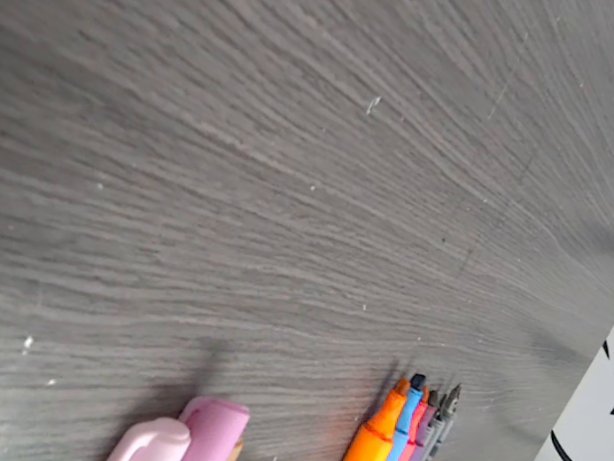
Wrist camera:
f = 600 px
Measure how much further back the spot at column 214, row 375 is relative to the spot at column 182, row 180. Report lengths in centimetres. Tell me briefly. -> 4 centimeters, approximately.
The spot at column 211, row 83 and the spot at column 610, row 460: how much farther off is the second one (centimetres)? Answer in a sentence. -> The gap is 63 centimeters.
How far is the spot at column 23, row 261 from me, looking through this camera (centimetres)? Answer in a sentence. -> The camera is 11 centimeters from the spot at column 23, row 261.
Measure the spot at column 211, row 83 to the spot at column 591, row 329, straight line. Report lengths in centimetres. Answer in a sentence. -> It's about 58 centimeters.
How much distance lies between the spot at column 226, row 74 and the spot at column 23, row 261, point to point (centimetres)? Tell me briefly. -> ~6 centimeters
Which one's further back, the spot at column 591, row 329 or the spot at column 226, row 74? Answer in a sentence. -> The spot at column 591, row 329 lies farther out.
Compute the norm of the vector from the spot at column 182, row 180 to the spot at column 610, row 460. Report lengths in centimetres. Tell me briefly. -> Somewhere around 77 centimeters.
